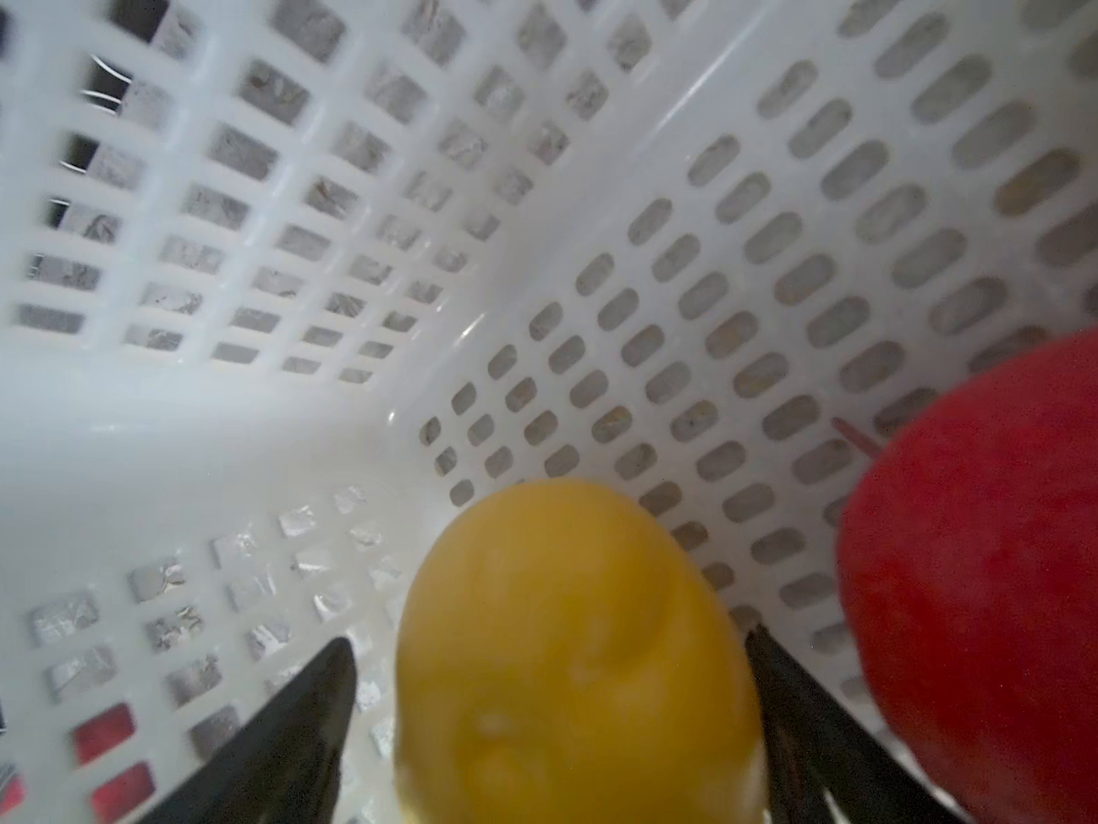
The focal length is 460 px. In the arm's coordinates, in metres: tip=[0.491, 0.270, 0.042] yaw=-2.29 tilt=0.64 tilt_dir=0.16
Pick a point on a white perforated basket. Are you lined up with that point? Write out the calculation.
White perforated basket: pixel (420, 253)
Going straight down, the gripper lands at: (545, 662)
Error right in the image ≈ -0.034 m
Error up in the image ≈ 0.081 m
Image right, in the arm's axes = (cos(yaw), sin(yaw)) = (cos(-2.29), sin(-2.29)) = (-0.659, -0.752)
Image up, in the arm's axes = (-sin(yaw), cos(yaw)) = (0.752, -0.659)
Move = error right × image right + error up × image up = -0.034 × (-0.659, -0.752) + 0.081 × (0.752, -0.659) = (0.083, -0.028) m
Target = tip + move = (0.491, 0.270) + (0.083, -0.028) = (0.574, 0.242) m
Length of the move = √(0.083² + (-0.028)²) = 0.088 m
Lined up (within 0.02 m)? 0.088 ≥ 0.02, so no
